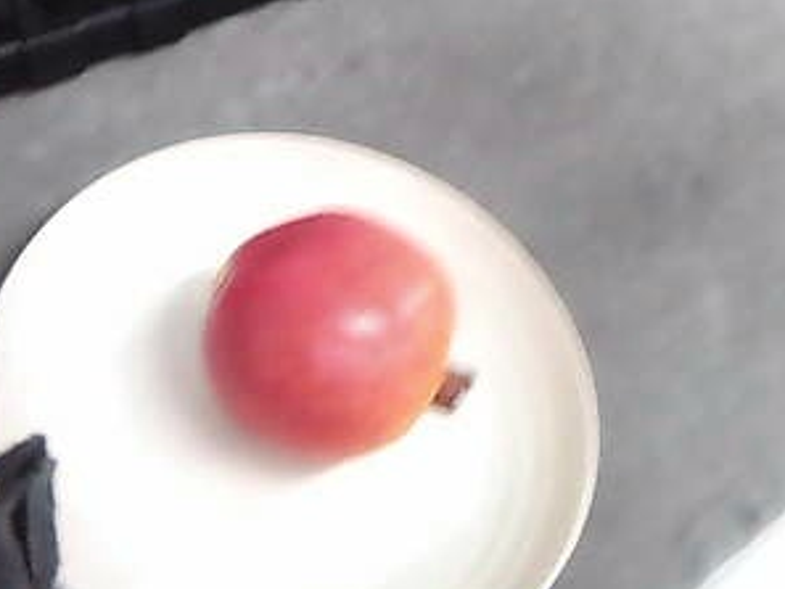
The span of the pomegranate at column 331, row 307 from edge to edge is 3.3 inches.
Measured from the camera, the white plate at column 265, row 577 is 14.7 inches away.
